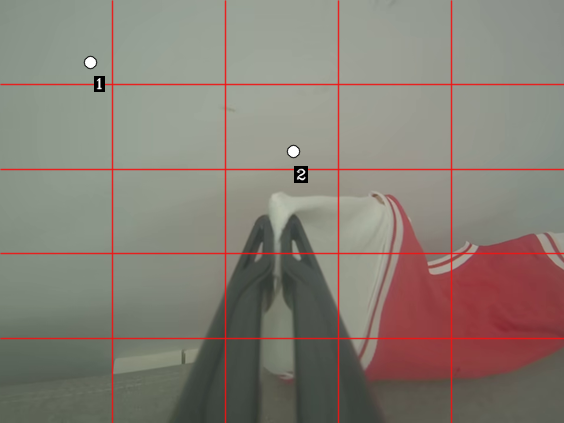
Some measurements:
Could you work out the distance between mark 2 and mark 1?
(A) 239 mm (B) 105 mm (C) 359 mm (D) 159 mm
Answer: (D)
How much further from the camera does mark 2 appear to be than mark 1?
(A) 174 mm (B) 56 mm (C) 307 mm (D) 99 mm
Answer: (B)
